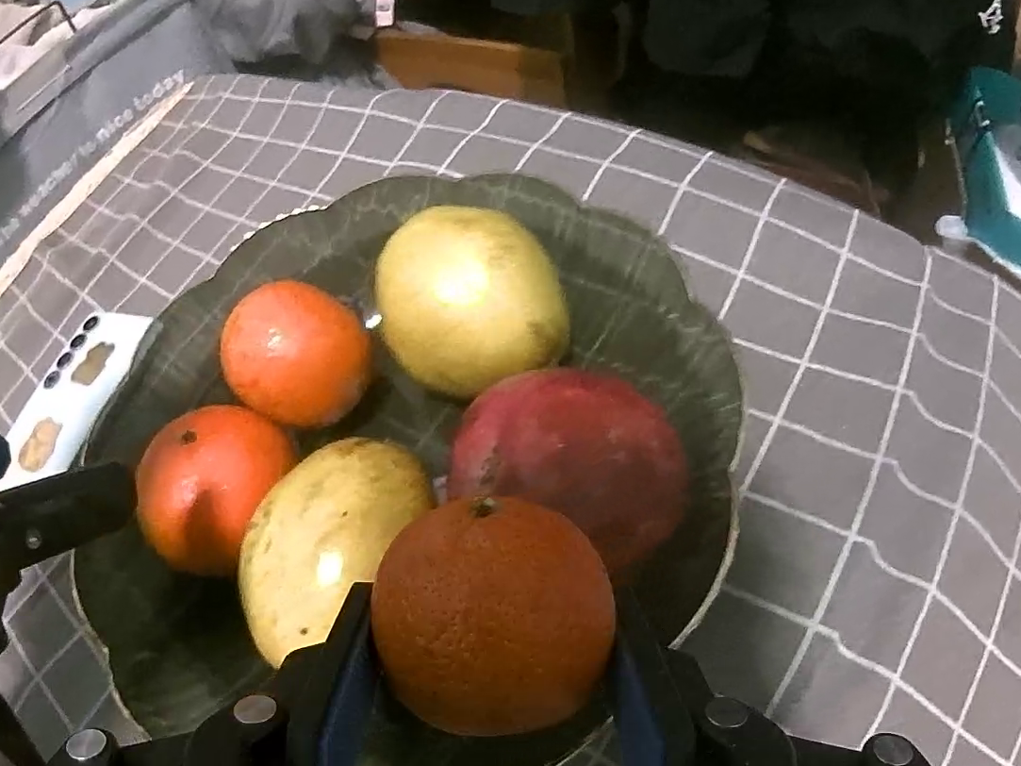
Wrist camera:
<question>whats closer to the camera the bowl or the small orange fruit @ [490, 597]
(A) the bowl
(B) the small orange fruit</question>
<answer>B</answer>
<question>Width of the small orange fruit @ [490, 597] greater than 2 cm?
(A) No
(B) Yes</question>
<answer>B</answer>
